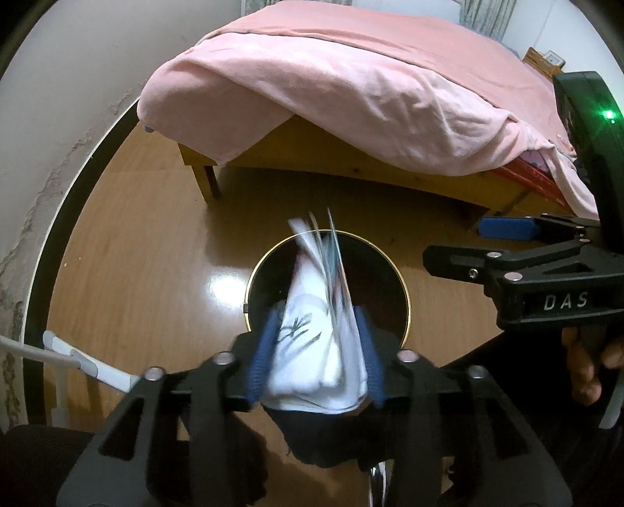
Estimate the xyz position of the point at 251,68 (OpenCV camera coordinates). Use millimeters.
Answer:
(-87, -262, 259)

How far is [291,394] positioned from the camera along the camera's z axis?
8.6cm

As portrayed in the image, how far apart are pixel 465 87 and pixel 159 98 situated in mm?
815

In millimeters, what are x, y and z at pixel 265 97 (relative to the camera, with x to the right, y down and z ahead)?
(-70, -231, 297)

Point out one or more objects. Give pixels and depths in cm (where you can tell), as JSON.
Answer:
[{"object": "pink blanket", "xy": [351, 90], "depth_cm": 29.5}, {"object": "white paper carton", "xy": [316, 323]}]

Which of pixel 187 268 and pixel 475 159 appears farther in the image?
pixel 187 268

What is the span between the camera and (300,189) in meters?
0.72

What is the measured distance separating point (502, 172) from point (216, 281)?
77.2cm

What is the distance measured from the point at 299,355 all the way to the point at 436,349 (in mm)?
616

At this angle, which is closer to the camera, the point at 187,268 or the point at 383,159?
the point at 383,159

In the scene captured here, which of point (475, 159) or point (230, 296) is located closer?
point (475, 159)

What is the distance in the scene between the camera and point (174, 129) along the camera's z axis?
0.32 m

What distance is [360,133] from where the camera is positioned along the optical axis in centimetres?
36.0

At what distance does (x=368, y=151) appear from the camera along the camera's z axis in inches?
15.53

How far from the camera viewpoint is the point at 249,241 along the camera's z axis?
62.6cm

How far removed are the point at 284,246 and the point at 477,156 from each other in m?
0.42

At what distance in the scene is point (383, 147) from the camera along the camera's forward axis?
38.4cm

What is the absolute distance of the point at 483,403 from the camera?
0.04 meters
